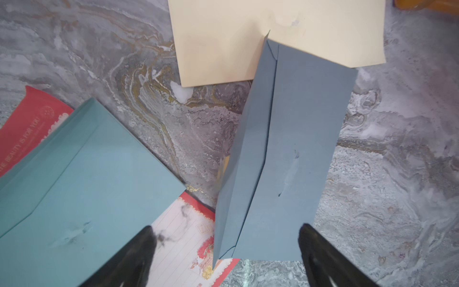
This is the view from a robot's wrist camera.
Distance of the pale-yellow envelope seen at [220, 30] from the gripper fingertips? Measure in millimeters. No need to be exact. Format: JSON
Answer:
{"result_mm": 154}
